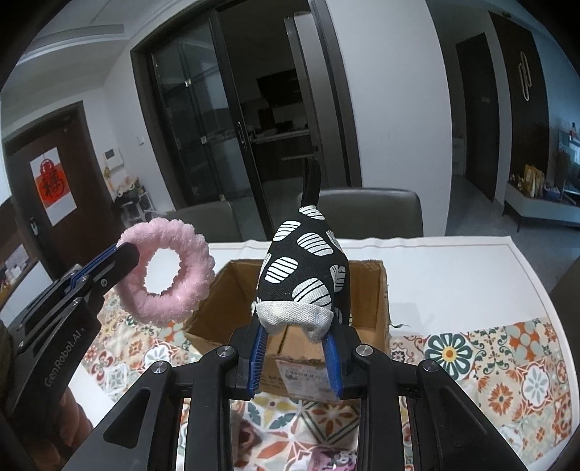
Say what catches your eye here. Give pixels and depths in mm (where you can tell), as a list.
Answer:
- spotted black-and-white mitt [302, 268]: 100 mm
- cardboard box [368, 302]: 308 mm
- table [452, 261]: 422 mm
- pink fluffy ring [165, 268]

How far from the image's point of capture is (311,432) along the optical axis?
0.746 ft

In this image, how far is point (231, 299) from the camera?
33.9cm

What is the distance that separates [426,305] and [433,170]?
1.09 m

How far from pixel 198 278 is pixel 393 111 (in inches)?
50.12

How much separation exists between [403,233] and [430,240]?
76 mm

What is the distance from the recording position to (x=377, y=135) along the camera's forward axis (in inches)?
42.09

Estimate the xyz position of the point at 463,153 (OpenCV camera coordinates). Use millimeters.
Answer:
(2496, -1414, 2336)

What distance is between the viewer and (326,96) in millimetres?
1132

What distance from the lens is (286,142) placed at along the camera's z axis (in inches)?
119.58

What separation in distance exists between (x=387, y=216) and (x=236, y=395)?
0.57m

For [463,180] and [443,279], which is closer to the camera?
[443,279]

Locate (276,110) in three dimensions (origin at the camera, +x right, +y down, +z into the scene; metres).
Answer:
(-0.269, -2.202, 3.050)

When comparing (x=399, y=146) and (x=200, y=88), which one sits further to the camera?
(x=200, y=88)

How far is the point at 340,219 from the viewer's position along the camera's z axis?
60.7 cm

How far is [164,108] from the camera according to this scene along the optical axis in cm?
131.1

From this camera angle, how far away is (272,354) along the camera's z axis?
0.19m

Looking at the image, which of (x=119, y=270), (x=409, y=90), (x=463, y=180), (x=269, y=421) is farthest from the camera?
(x=463, y=180)
